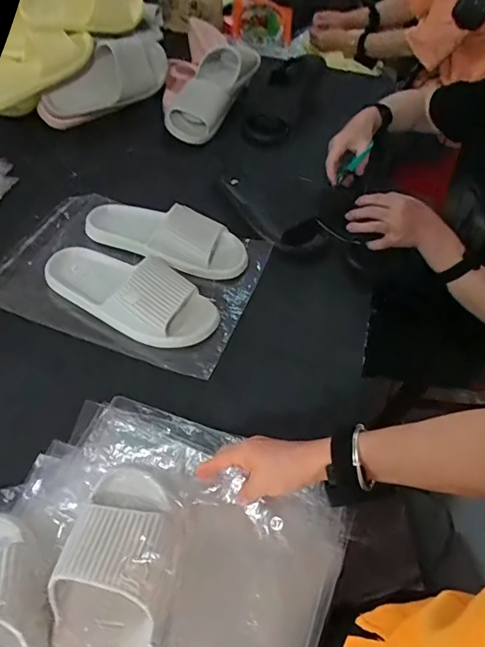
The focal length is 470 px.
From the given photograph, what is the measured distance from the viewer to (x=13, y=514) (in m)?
0.48

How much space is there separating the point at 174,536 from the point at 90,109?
95.1 centimetres

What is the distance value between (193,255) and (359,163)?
0.39 metres

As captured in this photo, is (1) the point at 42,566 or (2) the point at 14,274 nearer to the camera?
(1) the point at 42,566

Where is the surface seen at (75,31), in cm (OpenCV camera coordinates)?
(-36.1, -63.0, 102.3)

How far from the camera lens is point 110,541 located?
43.8 cm

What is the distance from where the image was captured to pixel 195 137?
3.376ft

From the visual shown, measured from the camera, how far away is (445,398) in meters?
1.21

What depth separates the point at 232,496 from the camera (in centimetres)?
51.0

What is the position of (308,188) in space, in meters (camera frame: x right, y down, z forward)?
(0.123, -0.252, 0.881)

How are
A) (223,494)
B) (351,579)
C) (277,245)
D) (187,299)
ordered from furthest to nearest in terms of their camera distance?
(351,579) → (277,245) → (187,299) → (223,494)

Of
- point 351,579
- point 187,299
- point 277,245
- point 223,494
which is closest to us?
point 223,494

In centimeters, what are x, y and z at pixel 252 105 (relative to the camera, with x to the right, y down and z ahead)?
(2.8, -57.8, 125.4)

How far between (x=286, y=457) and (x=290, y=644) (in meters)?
0.16

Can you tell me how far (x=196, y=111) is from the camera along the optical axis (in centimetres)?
108.7

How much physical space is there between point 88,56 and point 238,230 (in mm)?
522

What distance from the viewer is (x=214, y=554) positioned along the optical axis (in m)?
0.46

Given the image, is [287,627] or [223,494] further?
[223,494]

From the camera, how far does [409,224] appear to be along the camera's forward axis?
30.93 inches

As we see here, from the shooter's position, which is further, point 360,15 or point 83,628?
point 360,15

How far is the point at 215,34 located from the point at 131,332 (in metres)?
1.12

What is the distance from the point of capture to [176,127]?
1.05m

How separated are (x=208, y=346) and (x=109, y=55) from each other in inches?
28.48
